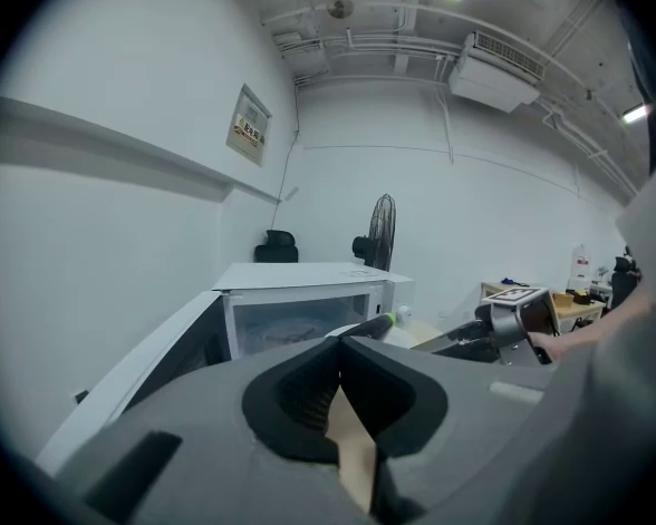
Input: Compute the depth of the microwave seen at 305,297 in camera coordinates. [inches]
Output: 12.3 inches
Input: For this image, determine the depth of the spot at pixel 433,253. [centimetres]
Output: 155.1 centimetres
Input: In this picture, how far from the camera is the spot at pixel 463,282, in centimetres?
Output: 151.8 centimetres
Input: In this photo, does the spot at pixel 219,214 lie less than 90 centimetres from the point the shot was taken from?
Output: no
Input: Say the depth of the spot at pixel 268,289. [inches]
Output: 11.1 inches
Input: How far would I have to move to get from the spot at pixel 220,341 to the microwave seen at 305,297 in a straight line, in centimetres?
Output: 16.0 centimetres
